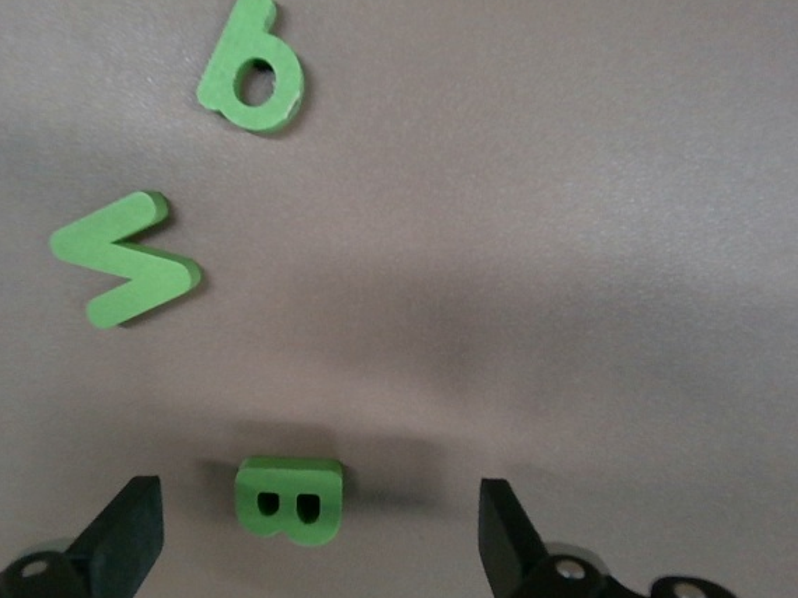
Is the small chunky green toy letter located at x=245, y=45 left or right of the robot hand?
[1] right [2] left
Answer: 2
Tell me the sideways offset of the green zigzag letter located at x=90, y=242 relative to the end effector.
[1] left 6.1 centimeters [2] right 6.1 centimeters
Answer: 1
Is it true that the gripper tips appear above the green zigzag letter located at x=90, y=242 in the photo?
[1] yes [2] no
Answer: 2
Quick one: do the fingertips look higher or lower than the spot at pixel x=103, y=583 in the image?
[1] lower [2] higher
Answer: 2
